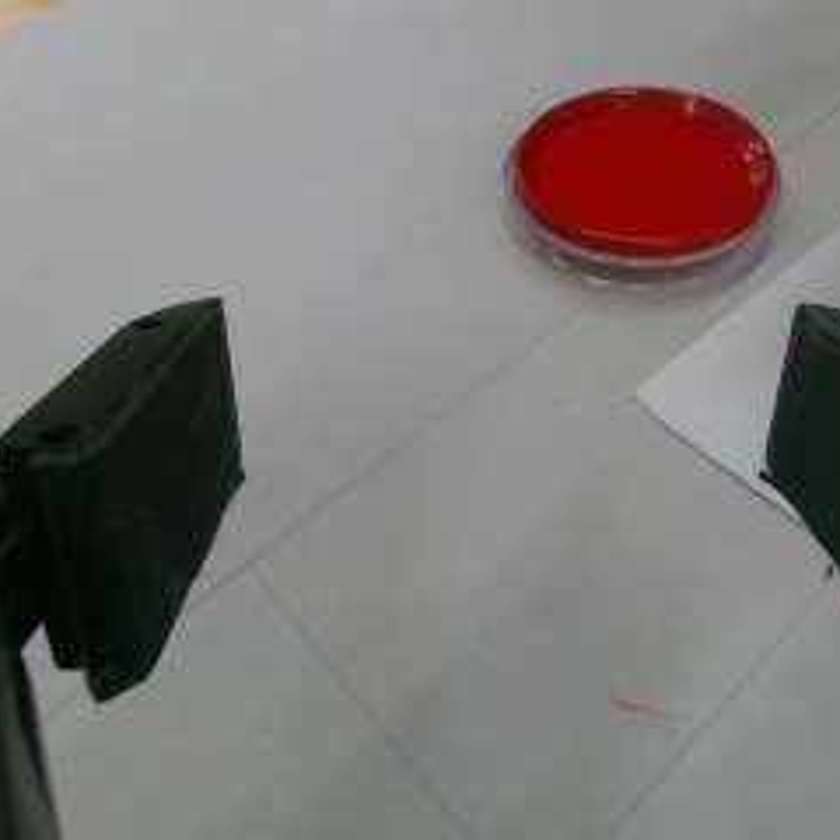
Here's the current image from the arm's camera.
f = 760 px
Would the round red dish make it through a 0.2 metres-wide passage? yep
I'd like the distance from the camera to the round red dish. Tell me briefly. The round red dish sits 0.224 metres from the camera.
